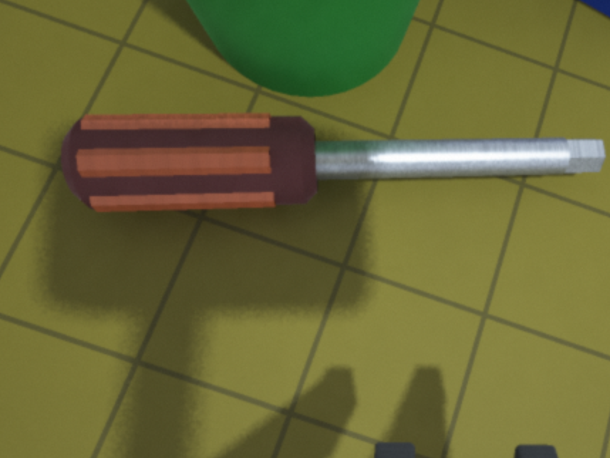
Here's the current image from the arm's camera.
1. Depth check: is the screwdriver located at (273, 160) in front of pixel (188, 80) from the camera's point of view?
yes
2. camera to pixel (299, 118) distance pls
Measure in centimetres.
about 13 cm
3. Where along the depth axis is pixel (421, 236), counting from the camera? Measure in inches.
about 6 in
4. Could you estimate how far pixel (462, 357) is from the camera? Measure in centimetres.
about 13 cm
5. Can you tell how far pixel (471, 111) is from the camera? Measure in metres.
about 0.15 m
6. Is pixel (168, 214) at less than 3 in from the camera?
no
